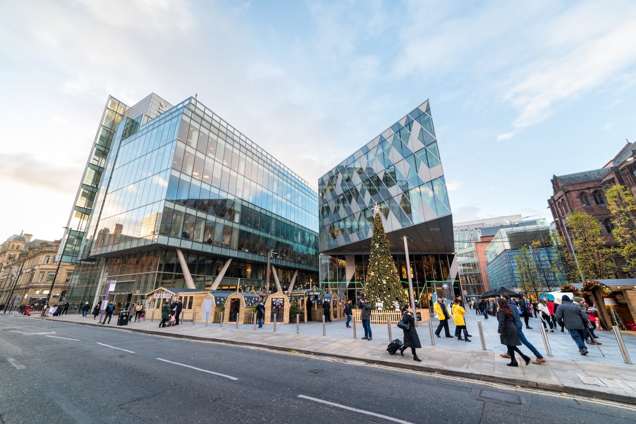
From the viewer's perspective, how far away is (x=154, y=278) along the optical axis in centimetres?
2859

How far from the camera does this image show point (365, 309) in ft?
39.4

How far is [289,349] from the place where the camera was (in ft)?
33.6

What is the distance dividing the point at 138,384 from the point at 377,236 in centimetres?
1926

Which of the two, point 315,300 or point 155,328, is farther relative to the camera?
point 315,300

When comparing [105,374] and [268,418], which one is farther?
[105,374]

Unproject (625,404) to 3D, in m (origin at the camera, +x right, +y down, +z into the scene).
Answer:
(6.20, 3.88, 4.90)

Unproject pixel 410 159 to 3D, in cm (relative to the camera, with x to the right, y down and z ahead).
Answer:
(1003, -576, 2648)

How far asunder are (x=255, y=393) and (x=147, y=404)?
2080 millimetres

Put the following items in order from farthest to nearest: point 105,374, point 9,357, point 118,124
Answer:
point 118,124 > point 9,357 > point 105,374

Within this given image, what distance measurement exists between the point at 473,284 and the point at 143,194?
66555mm

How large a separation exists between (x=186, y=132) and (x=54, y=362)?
2993cm

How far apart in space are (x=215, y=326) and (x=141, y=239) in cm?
1698

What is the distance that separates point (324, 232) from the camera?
37281mm

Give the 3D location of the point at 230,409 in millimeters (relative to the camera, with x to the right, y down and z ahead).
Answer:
(-1633, 3707, 4555)

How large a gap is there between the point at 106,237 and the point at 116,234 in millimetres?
2719

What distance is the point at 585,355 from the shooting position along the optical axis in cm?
824

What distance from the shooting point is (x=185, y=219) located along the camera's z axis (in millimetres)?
30047

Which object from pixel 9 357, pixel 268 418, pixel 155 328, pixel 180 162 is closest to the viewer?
pixel 268 418

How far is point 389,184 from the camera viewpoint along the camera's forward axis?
1118 inches

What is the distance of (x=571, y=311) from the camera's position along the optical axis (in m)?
8.45

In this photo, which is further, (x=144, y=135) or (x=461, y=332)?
(x=144, y=135)

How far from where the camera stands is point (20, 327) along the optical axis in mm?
19172
